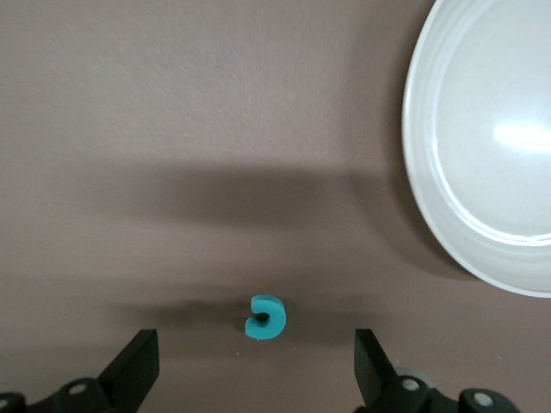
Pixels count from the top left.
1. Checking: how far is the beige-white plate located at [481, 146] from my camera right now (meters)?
0.19 meters
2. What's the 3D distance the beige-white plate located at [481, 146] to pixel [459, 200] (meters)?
0.03 meters
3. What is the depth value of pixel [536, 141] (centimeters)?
19 centimeters
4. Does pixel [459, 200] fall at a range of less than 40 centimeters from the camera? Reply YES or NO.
YES
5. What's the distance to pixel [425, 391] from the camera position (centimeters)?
10 centimeters
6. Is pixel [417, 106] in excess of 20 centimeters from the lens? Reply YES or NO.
NO
